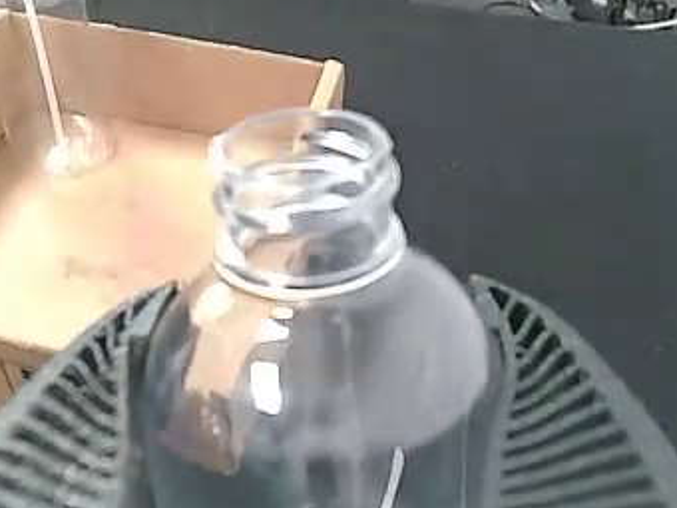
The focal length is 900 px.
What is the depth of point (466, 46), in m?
0.439
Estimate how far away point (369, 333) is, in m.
0.100
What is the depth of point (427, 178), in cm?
37.6
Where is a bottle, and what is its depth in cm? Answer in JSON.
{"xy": [311, 389], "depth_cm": 9.8}
